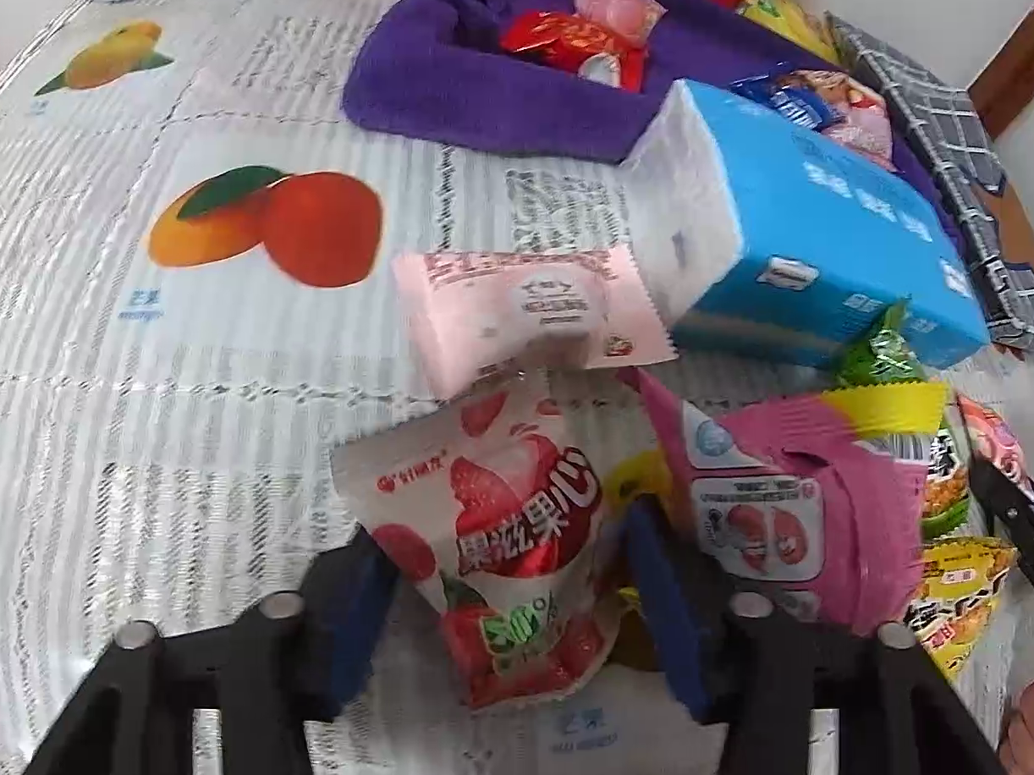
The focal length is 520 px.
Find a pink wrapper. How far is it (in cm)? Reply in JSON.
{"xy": [524, 310], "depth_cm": 14.0}
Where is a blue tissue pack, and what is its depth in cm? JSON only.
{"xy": [803, 226], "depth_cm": 13.3}
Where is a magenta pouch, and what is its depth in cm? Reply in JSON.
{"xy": [778, 505], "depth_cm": 8.6}
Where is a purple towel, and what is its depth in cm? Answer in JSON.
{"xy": [489, 90], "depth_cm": 17.2}
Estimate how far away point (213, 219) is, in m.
0.150
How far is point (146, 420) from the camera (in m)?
0.117
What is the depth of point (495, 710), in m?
0.104
